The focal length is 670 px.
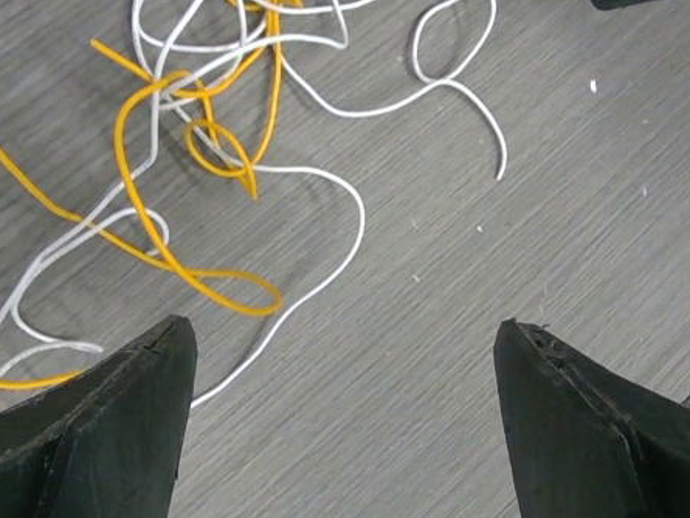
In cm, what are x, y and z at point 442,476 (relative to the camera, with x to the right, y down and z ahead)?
(4.5, 9.9, 30.4)

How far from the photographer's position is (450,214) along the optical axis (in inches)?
10.66

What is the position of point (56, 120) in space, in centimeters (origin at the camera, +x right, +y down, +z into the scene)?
(-8.7, -4.2, 20.3)

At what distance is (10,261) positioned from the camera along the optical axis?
20.8cm

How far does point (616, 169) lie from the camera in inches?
11.90

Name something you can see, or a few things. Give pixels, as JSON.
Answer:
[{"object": "white wires", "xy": [331, 30]}]

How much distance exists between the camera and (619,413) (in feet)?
0.290

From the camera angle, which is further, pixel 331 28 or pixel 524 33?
pixel 524 33

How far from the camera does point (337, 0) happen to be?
229 mm

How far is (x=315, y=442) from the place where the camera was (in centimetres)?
27.1

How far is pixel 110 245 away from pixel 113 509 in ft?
0.438

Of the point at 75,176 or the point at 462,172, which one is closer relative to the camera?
the point at 75,176

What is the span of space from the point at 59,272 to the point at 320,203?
0.296ft

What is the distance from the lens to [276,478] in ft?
0.878

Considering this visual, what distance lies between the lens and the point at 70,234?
211 mm

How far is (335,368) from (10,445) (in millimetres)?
191

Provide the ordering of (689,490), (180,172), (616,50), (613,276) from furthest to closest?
(613,276) > (616,50) > (180,172) > (689,490)

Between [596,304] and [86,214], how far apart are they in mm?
231
